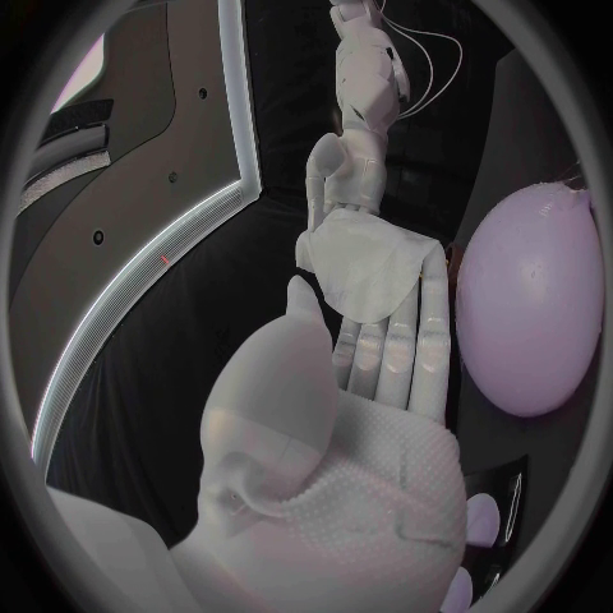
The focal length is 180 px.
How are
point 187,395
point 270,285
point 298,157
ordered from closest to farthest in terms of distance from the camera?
point 187,395
point 270,285
point 298,157

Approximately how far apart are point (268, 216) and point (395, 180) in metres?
1.024

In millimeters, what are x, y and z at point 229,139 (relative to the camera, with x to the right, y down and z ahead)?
(-680, -1153, 1129)

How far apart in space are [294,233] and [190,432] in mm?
1113

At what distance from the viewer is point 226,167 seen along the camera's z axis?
1.244 meters

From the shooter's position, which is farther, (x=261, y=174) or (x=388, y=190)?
(x=261, y=174)

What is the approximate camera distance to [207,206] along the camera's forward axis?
1.244 m

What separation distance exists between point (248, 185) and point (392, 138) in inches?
53.09

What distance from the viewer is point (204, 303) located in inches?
34.03

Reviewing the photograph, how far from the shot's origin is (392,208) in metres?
1.076

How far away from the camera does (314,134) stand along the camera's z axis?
3.384 ft

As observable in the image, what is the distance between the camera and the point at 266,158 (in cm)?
142.6

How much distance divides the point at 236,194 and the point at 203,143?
0.527m

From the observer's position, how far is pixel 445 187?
2.483ft

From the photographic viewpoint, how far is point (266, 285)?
90.9 cm

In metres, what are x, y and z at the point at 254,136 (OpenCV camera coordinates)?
(-0.512, -1.309, 1.297)

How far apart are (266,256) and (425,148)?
112.9 cm

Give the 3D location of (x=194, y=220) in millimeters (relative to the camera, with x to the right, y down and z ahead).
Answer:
(-944, -580, 1186)

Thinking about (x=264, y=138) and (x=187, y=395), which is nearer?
(x=187, y=395)

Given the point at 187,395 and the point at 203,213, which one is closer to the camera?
the point at 187,395

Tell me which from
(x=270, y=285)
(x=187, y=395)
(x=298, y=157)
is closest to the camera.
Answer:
(x=187, y=395)

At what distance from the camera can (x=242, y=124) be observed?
1143 mm

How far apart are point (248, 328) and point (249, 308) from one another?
0.105 meters
